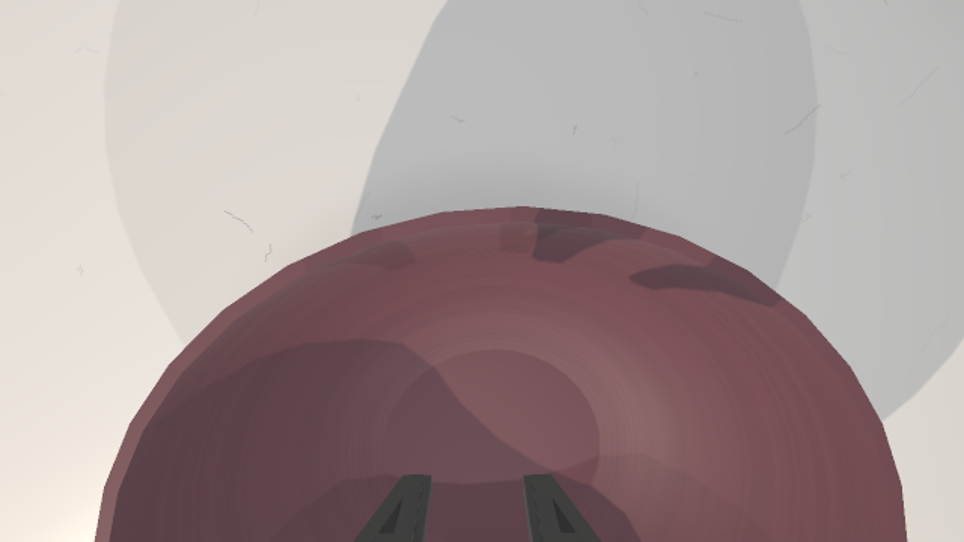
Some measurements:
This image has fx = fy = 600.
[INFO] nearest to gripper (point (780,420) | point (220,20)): point (780,420)
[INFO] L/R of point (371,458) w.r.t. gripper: left
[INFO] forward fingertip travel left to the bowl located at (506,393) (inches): 3
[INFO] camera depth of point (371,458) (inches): 8
